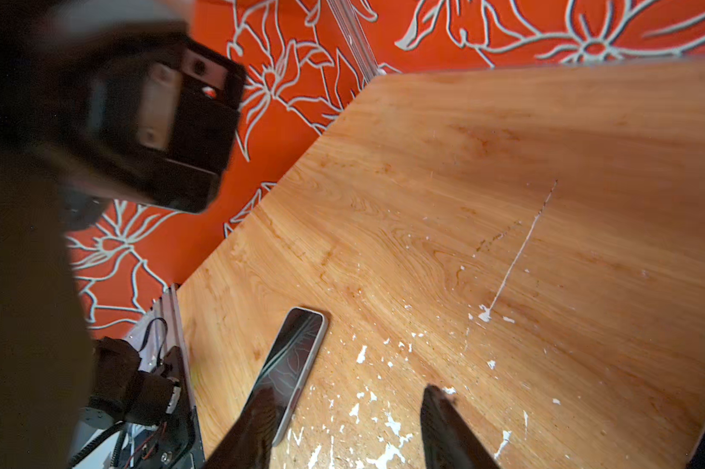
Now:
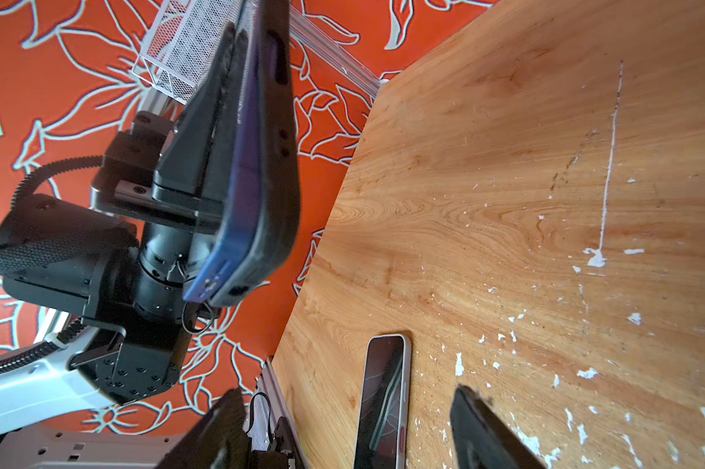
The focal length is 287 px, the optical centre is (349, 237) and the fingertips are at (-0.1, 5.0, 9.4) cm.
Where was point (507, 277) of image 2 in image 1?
[422, 302]
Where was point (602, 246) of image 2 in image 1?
[492, 307]
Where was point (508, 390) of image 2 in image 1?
[392, 385]
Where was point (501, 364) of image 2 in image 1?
[393, 364]
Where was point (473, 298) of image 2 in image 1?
[391, 307]
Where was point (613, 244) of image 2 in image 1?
[498, 309]
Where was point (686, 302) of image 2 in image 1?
[522, 365]
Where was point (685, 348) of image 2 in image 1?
[510, 393]
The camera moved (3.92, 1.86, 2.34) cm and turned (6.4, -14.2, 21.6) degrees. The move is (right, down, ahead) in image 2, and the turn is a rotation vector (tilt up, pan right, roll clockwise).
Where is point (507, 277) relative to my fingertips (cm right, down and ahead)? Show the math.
Match in image 1: (422, 302)
Lens distortion: small, but non-square pixels can throw off triangulation
Estimated depth ≈ 26.6 cm
Right of the camera ≈ 14.7 cm
Down from the camera ≈ 3.4 cm
Offset = (right, down, depth) − fingertips = (14.7, 3.4, 26.6) − (-0.1, 5.0, 9.4) = (14.8, -1.6, 17.2) cm
Between the fingers? no
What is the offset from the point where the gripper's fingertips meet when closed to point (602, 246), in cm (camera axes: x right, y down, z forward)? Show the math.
Match in image 1: (492, 307)
Lens distortion: small, but non-square pixels can throw off triangulation
Estimated depth ≈ 21.2 cm
Right of the camera = (x − centre x) × depth ÷ focal length = (602 − 349) × 21.2 ÷ 287 = 18.7 cm
Down from the camera = (y − centre y) × depth ÷ focal length = (246 − 237) × 21.2 ÷ 287 = 0.7 cm
Offset = (right, down, depth) − fingertips = (18.7, 0.7, 21.2) − (-0.1, 5.0, 9.4) = (18.8, -4.3, 11.8) cm
Between the fingers? no
